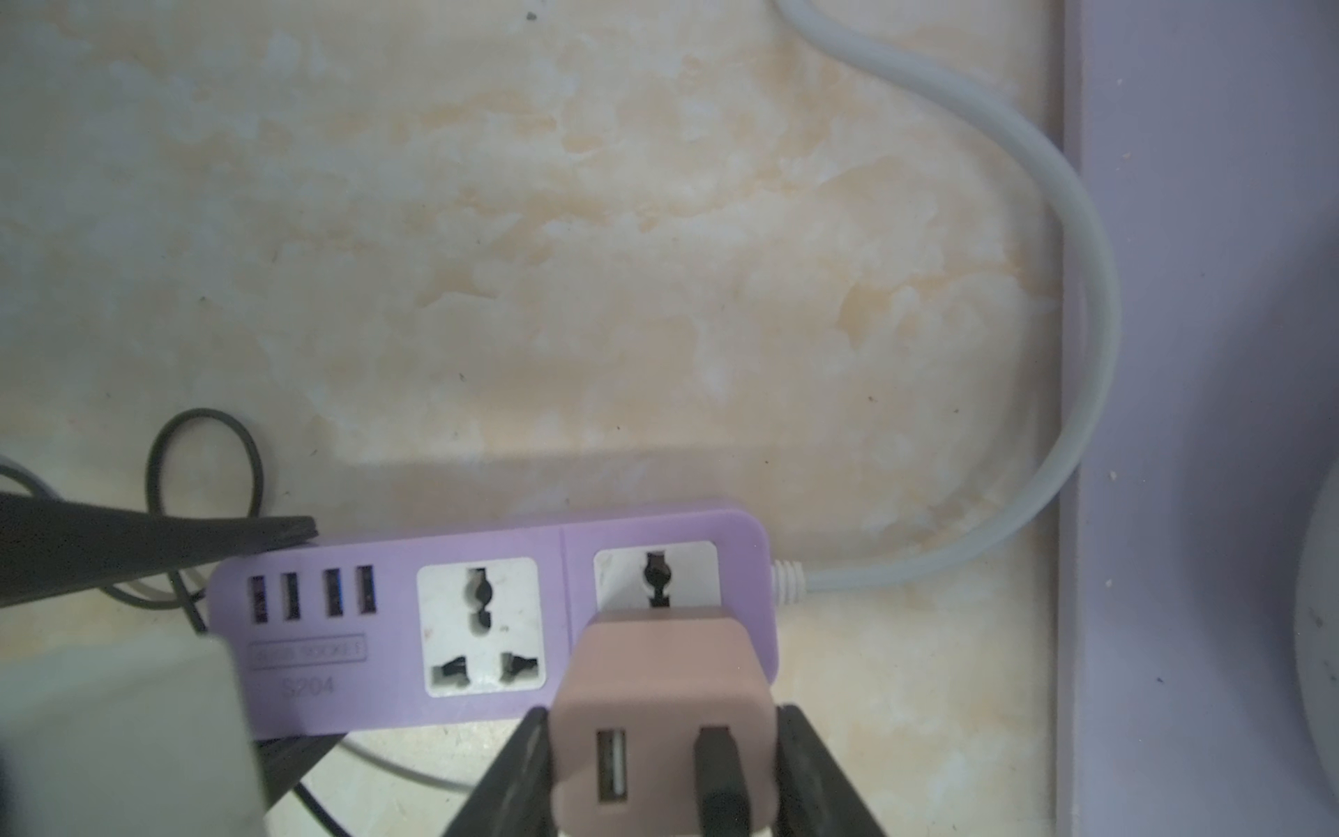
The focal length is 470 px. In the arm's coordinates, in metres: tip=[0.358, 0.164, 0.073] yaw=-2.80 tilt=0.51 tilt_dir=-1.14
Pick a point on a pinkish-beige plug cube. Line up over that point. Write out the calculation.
Pinkish-beige plug cube: pixel (655, 681)
Where the gripper would land: (666, 698)
Error right in the image ≈ -0.001 m
Error up in the image ≈ 0.010 m
Image right, in the arm's axes = (cos(yaw), sin(yaw)) = (cos(-2.80), sin(-2.80)) = (-0.942, -0.335)
Image up, in the arm's axes = (-sin(yaw), cos(yaw)) = (0.335, -0.942)
Move = error right × image right + error up × image up = -0.001 × (-0.942, -0.335) + 0.010 × (0.335, -0.942) = (0.004, -0.009) m
Goal = tip + move = (0.358, 0.164) + (0.004, -0.009) = (0.362, 0.155) m
Length of the move = √(0.004² + (-0.009)²) = 0.010 m
Lined up before the move (within 0.02 m)? 0.010 < 0.02, so yes
